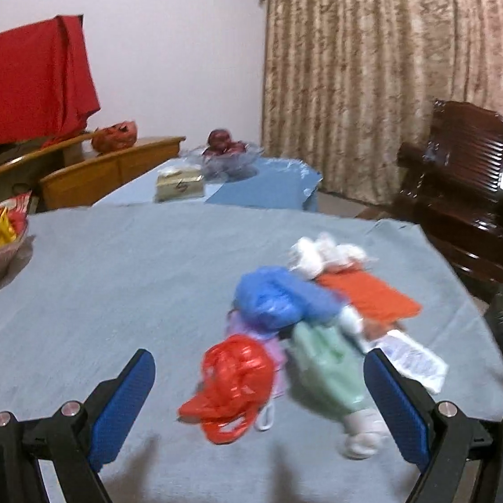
**Length of the blue plastic bag located at (274, 299)? No need to be exact.**
I'd guess 4 in.

